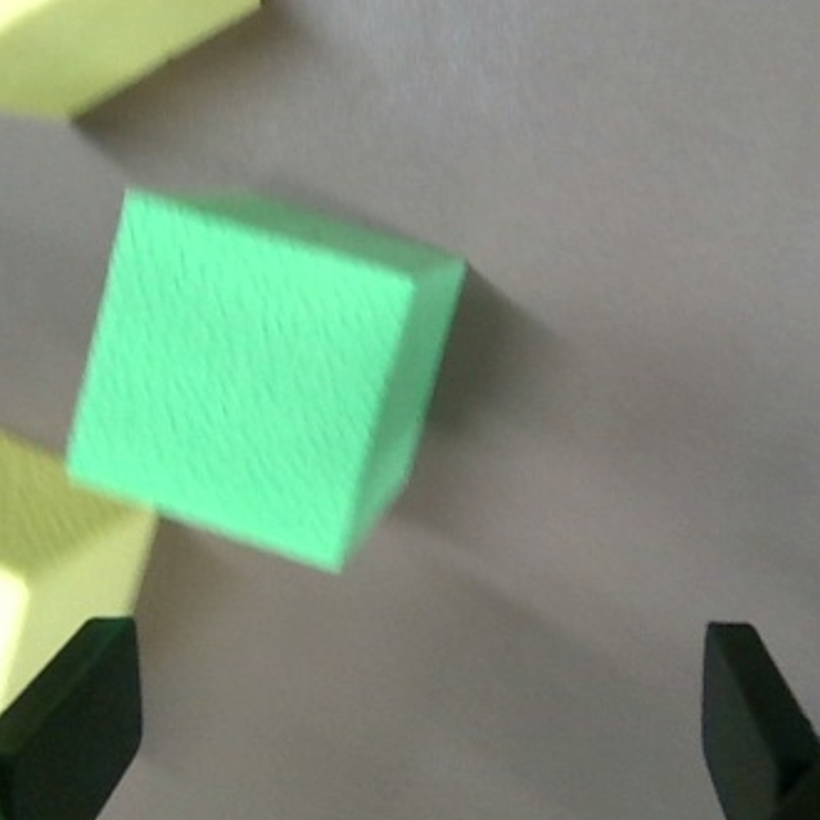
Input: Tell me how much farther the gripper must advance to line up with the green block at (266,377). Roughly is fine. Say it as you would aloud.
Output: Three centimetres.
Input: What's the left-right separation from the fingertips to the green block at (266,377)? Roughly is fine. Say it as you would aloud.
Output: Three centimetres left.
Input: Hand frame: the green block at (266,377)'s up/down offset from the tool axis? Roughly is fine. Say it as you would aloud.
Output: Five centimetres up.
